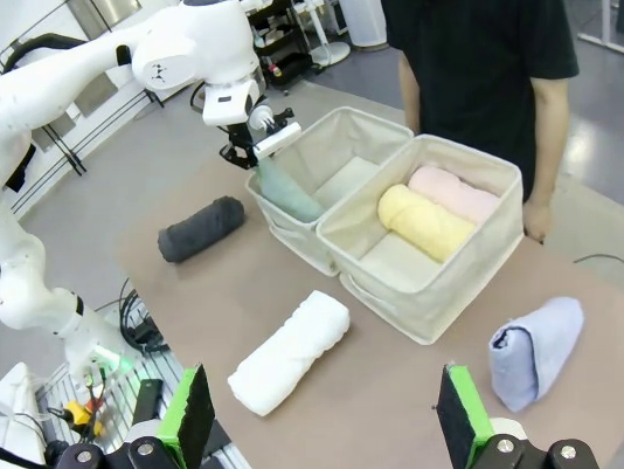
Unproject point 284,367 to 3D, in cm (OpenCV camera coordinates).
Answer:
(-4.1, 19.8, 61.0)

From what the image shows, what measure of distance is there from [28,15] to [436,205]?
4211 millimetres

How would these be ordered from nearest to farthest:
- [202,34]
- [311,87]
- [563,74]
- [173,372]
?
[202,34], [563,74], [173,372], [311,87]

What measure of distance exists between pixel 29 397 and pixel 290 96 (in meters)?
2.742

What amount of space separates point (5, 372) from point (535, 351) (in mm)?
3240

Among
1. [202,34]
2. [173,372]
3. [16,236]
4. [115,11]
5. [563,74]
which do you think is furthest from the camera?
[115,11]

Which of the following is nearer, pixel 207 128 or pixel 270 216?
pixel 270 216

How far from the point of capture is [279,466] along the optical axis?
57.7 centimetres

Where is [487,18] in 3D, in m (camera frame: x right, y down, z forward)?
(0.288, -0.363, 0.601)

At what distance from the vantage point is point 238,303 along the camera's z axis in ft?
2.665

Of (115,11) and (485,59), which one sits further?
(115,11)

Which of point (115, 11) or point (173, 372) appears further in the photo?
point (115, 11)

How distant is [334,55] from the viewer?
3284 millimetres

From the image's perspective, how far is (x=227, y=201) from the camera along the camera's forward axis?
92.4cm

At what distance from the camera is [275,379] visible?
604 mm

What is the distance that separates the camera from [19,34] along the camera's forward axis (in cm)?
300.9

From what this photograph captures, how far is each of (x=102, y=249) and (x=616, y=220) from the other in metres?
3.100

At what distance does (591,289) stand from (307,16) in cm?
327.1

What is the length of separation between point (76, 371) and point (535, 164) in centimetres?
118.9

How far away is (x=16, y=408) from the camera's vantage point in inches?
36.60

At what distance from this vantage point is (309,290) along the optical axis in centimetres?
77.2

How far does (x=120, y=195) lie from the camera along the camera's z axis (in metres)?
3.146

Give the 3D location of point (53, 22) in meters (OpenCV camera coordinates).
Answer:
(-2.463, -2.070, 3.179)
